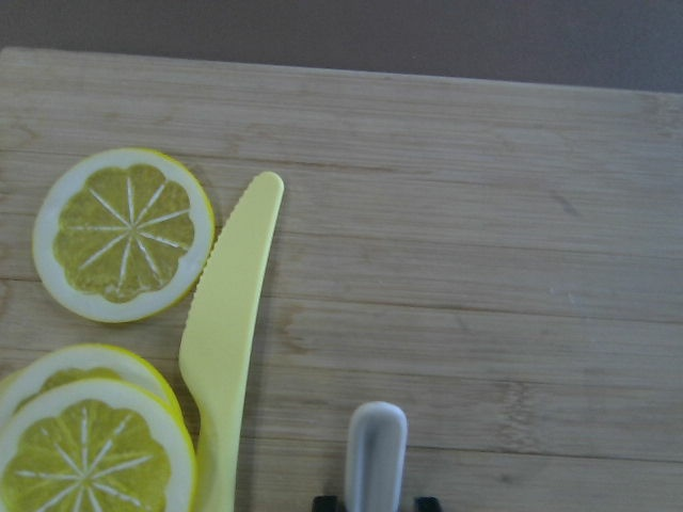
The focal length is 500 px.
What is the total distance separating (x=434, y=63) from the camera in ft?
0.634

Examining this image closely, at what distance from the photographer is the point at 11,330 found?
0.541ft

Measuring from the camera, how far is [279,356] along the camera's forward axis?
0.546 feet

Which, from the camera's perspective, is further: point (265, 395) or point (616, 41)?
point (616, 41)

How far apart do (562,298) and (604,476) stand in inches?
2.36

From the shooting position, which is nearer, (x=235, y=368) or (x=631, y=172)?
(x=235, y=368)

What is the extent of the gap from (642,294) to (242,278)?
0.139 m

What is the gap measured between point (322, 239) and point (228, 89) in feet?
0.213

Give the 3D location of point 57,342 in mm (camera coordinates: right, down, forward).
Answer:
(-95, 28, 165)

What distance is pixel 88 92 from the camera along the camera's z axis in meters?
0.178

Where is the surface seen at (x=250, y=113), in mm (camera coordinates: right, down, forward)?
(-33, -52, 179)

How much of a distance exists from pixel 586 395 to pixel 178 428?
132 mm

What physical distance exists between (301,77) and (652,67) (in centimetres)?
13.9

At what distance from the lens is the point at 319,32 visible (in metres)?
0.193

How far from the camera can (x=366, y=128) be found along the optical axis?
17.9cm

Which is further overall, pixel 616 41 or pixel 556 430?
pixel 616 41

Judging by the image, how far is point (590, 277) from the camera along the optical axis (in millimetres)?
174

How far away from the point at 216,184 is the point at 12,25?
10.5cm

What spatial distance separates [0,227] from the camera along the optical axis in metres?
0.170

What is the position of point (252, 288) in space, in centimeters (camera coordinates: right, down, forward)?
(-3.0, 1.0, 16.5)

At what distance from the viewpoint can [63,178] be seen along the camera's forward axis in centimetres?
16.9
